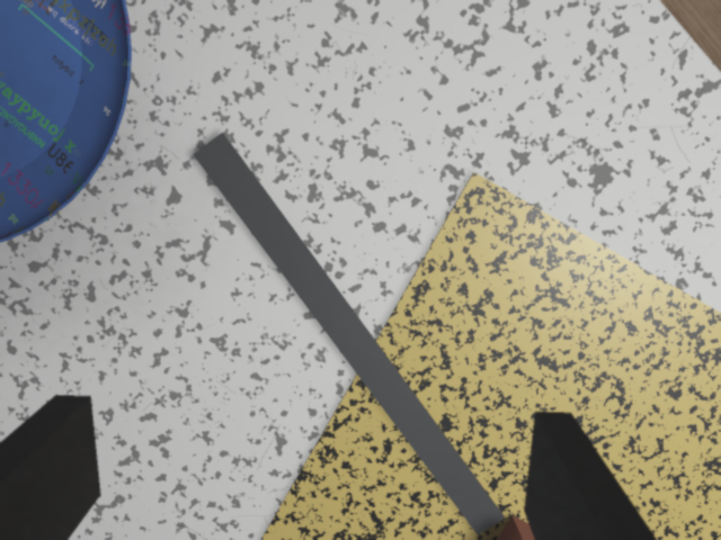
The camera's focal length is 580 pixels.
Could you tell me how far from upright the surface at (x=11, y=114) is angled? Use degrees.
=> 90
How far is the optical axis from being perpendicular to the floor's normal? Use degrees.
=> 79
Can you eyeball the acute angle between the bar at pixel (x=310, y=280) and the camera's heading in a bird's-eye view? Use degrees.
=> 31
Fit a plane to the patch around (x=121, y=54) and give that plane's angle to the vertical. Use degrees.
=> 51
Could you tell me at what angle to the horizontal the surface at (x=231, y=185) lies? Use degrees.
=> 0
